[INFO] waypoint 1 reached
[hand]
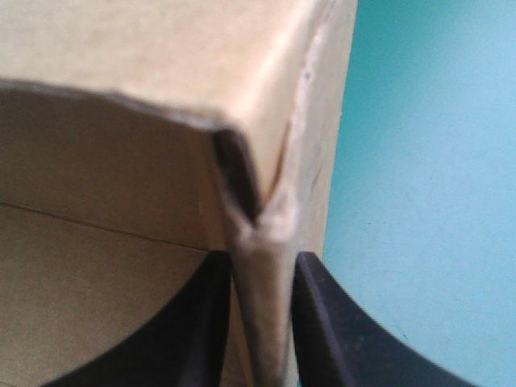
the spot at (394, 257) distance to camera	10 inches
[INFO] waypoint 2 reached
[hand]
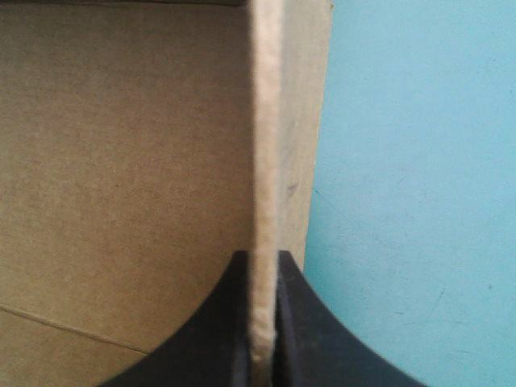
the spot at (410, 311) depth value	13 inches
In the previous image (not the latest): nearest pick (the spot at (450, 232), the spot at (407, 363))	the spot at (407, 363)
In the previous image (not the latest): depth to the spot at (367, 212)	10 inches
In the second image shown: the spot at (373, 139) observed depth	14 inches
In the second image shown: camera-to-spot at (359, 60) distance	15 inches
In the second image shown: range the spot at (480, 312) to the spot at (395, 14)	11 inches
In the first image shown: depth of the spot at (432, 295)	9 inches
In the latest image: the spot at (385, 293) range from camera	13 inches
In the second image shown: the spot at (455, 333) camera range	12 inches
